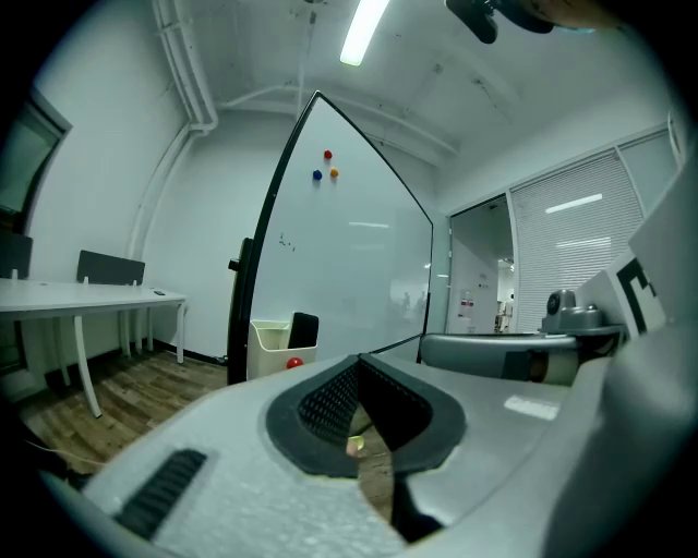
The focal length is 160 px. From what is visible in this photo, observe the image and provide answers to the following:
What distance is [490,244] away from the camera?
8.212ft

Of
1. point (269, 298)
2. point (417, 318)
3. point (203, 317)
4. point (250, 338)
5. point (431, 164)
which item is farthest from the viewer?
point (431, 164)

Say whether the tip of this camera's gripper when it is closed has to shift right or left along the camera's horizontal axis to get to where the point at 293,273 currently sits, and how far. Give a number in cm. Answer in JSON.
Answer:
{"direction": "left", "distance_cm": 15.0}

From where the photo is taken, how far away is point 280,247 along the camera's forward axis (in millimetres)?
357

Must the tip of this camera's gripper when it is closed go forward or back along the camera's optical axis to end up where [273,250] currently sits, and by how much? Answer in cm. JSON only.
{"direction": "forward", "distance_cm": 23.3}

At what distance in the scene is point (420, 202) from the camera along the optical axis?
7.024ft

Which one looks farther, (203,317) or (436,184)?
(436,184)

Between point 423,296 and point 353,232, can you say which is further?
point 423,296

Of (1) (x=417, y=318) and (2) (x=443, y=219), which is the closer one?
(1) (x=417, y=318)

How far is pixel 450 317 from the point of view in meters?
2.185

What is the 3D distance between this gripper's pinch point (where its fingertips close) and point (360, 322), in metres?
0.482

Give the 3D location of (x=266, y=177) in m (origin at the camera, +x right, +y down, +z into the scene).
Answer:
(-1.008, -1.157, 1.625)

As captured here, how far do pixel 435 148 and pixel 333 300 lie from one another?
293.8 cm

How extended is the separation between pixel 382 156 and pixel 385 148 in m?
1.942

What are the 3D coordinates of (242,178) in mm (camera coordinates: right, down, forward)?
(-1271, -1129, 1524)

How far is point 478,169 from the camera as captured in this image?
5.373 feet

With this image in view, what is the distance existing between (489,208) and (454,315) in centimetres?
226.4

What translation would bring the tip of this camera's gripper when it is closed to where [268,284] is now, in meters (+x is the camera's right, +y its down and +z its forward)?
(-0.193, -0.033, 0.229)

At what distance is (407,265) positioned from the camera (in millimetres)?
863

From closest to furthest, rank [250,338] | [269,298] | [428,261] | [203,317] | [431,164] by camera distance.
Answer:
[250,338] < [269,298] < [428,261] < [203,317] < [431,164]

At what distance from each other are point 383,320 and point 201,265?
191.7cm

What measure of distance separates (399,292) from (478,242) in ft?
8.375

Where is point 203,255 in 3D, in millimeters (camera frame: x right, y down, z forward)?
(-1604, -218, 1402)

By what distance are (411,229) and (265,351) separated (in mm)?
914

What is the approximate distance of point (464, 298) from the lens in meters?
2.272

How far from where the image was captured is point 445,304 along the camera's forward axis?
2066 millimetres

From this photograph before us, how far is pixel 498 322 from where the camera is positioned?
2494mm
